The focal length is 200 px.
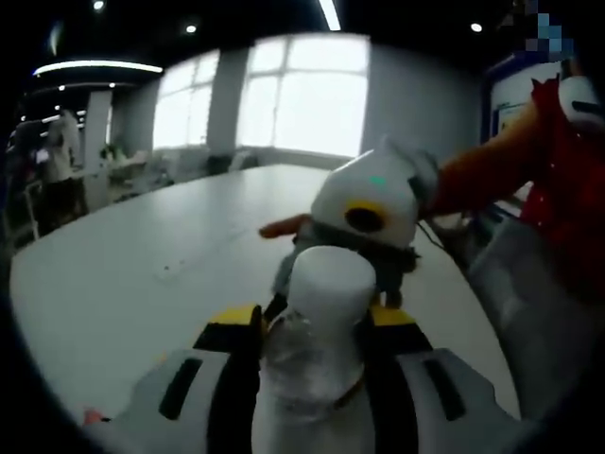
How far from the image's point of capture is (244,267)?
0.347 metres

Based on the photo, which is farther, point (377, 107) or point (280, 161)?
point (280, 161)

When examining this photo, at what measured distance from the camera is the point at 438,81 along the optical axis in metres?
1.682

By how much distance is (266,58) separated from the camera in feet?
7.059

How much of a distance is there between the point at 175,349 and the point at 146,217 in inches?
19.63

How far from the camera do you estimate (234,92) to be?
95.20 inches

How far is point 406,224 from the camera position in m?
0.108

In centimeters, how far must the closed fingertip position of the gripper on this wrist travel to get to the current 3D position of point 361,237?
5.4

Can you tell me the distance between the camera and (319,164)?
249.6 centimetres

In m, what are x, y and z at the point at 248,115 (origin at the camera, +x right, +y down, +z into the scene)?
(-0.905, -1.537, 2.529)

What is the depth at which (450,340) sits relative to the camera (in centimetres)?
20.7

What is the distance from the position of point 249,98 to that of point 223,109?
47.2 cm

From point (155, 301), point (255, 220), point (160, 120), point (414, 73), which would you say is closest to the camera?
point (155, 301)

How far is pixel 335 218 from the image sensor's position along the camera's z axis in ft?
0.405

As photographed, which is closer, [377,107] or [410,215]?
[410,215]

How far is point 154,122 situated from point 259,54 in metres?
2.778

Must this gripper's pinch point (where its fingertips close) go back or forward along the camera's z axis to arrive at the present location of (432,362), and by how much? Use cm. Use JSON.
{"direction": "back", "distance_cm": 7.5}

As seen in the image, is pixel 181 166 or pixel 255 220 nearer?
pixel 255 220

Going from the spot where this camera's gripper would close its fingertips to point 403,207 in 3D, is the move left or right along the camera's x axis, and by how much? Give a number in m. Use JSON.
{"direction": "right", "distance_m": 0.054}

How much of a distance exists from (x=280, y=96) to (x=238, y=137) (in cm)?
86.2

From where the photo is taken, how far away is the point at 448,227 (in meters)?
1.516

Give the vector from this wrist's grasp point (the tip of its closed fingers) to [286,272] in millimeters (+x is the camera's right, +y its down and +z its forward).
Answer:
(-15, -12, 22)

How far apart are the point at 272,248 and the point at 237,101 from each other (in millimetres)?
2923

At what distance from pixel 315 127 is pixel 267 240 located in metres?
2.285

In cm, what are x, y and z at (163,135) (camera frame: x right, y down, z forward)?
(-302.4, -176.3, 301.1)

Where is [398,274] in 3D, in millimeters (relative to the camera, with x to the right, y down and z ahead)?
(67, 41, 140)

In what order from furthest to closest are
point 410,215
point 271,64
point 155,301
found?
point 271,64 > point 155,301 > point 410,215
